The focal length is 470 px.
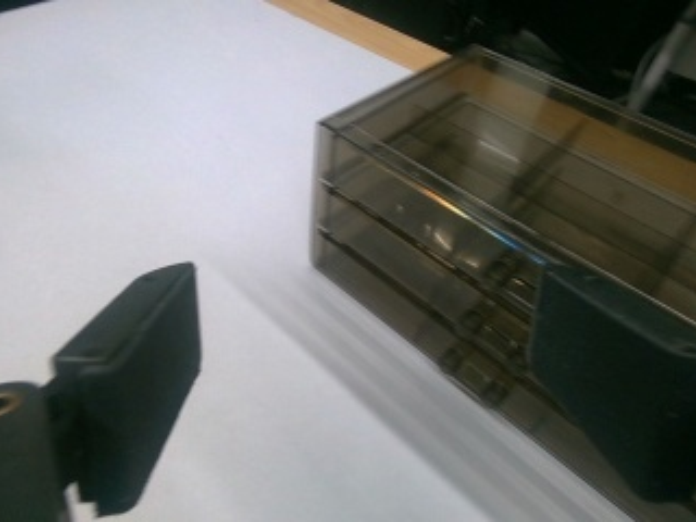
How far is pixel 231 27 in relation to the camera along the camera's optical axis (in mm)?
509

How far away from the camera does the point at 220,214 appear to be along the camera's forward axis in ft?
1.049

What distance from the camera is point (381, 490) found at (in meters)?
0.215

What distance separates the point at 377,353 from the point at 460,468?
6.9 centimetres

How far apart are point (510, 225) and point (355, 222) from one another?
0.081m

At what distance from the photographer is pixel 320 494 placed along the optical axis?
21.1 centimetres

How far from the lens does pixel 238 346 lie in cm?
25.4

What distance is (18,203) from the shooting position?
308 millimetres

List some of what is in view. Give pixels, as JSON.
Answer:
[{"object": "box", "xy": [551, 262]}]

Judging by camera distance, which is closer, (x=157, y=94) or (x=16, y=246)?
(x=16, y=246)

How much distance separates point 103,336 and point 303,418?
18.0cm

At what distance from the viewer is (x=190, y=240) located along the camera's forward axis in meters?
0.301

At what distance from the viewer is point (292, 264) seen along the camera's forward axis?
29.6 cm

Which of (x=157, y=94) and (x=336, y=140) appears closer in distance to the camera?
(x=336, y=140)

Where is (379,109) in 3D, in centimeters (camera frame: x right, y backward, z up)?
(1.5, -23.4, 7.4)

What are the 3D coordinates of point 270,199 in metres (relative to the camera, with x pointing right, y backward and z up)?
(-0.055, -0.334, 0.044)

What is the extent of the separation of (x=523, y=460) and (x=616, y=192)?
15.9cm
